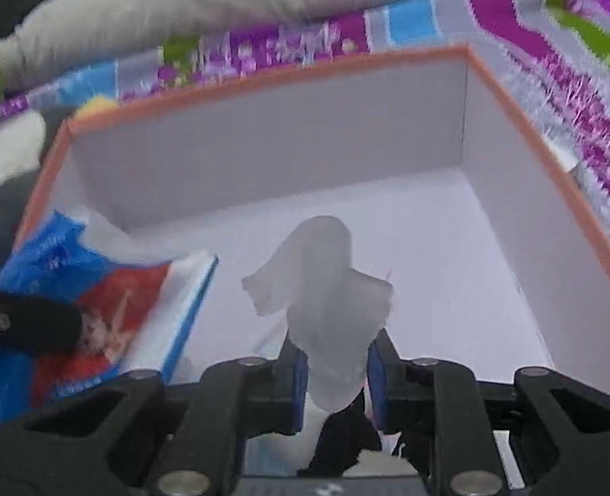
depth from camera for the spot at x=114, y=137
Maybe 344 millimeters.
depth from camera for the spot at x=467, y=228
Maybe 364 millimeters.
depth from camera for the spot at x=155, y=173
Maybe 374 millimeters.
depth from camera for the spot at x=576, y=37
Maybe 515 millimeters.
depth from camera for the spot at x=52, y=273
Maybe 166 millimeters.
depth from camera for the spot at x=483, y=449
Maybe 64 millimeters.
